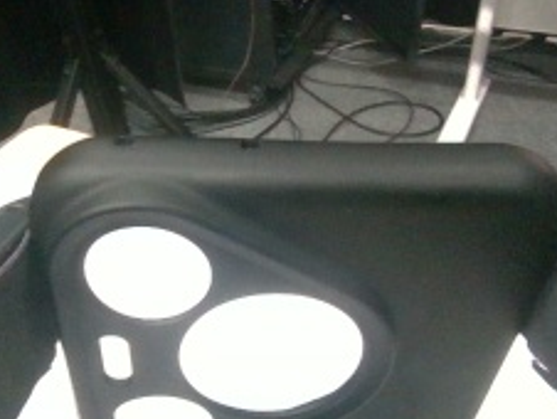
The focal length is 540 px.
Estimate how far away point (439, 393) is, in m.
0.090
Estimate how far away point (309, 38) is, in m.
1.851
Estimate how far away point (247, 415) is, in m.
0.091
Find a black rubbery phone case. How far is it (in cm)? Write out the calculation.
Pixel: (410, 232)
Endpoints: (57, 313), (528, 313)
Size in pixels = 528 - 57 = 471 px
Real size ≈ 7.3 cm
Distance from the camera = focal length × real size / size in pixels = 540 × 7.3 / 471 = 8.4 cm
